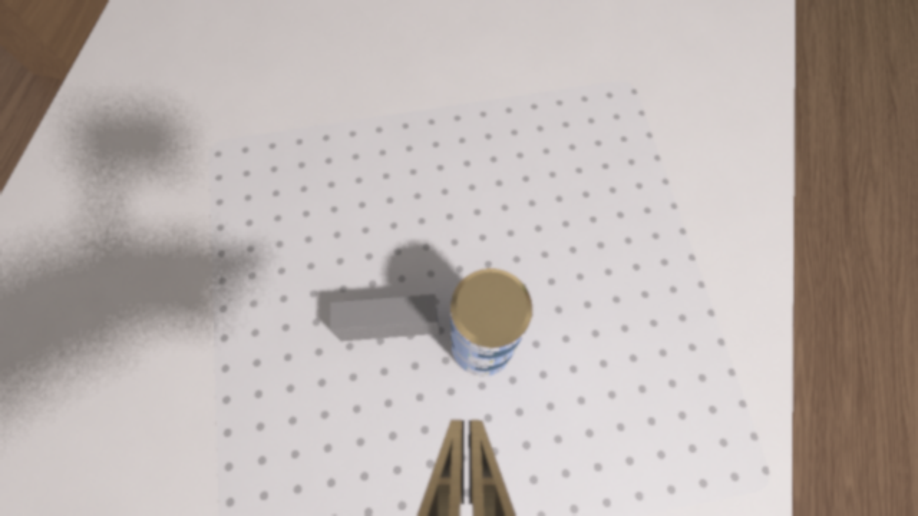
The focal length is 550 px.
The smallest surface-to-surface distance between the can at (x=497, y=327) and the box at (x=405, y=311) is 1.2 centimeters.
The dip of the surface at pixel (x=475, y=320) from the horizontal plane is 0°.
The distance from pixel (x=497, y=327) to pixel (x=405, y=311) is 11.6 centimeters.
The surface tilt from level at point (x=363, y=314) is 0°.
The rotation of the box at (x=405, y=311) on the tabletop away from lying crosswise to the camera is 5°.
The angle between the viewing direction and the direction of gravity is 20°.
